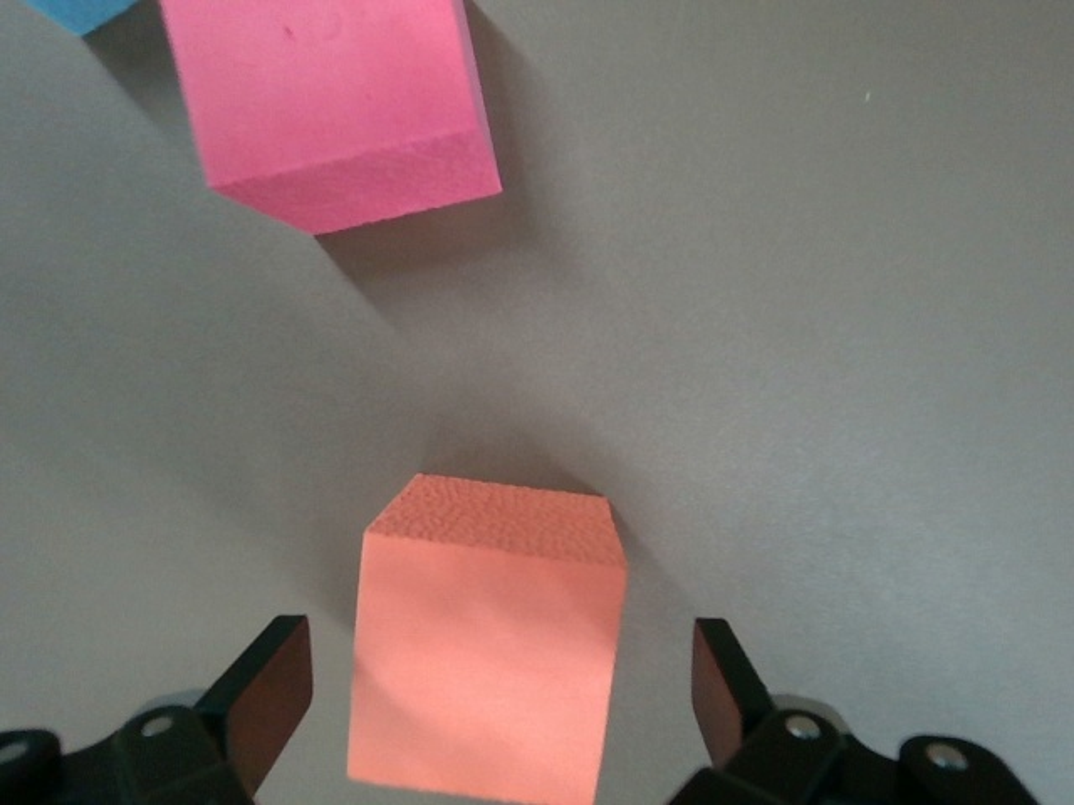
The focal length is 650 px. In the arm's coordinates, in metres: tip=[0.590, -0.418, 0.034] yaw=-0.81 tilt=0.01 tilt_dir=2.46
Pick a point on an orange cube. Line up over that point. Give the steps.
Orange cube: at (484, 654)
Spot straight below the gripper: (501, 655)
Offset right in the picture ≈ -0.002 m
Offset up in the picture ≈ 0.010 m
Picture right, in the arm's axes = (cos(yaw), sin(yaw)) = (cos(-0.81), sin(-0.81)) = (0.689, -0.724)
Picture up, in the arm's axes = (-sin(yaw), cos(yaw)) = (0.724, 0.689)
Move = offset right × picture right + offset up × picture up = -0.002 × (0.689, -0.724) + 0.010 × (0.724, 0.689) = (0.006, 0.008) m
Goal = tip + move = (0.590, -0.418) + (0.006, 0.008) = (0.596, -0.410) m
Length of the move = √(0.006² + 0.008²) = 0.010 m
Lined up already (within 0.02 m)? 0.010 < 0.02, so yes
